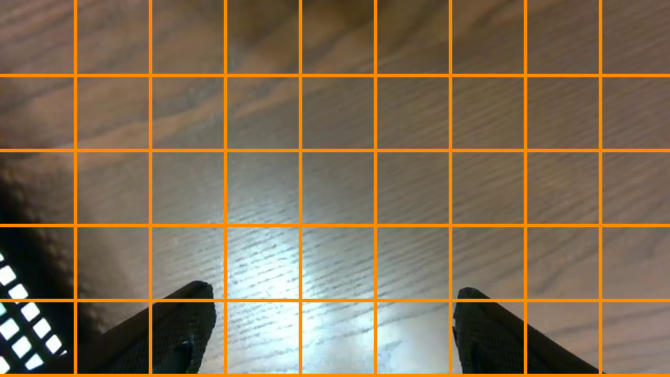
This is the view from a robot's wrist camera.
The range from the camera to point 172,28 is 18cm.
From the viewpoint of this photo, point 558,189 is 21cm away.
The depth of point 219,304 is 22cm.
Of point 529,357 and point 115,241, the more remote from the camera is point 115,241.
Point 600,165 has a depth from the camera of 21cm.
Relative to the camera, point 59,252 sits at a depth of 21cm.
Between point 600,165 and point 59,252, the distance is 34cm.
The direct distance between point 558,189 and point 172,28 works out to 24cm.
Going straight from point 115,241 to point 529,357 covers 23cm.
